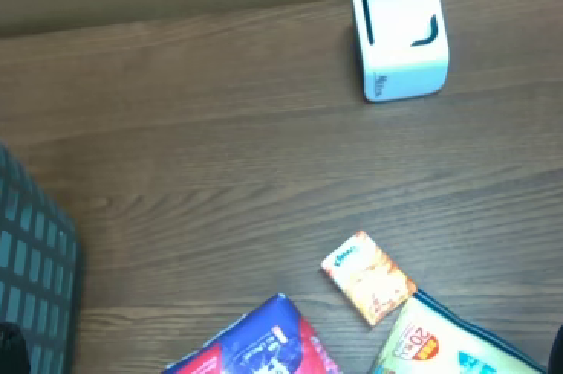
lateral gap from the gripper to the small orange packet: 7.6 cm to the right
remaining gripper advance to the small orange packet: 30.6 cm
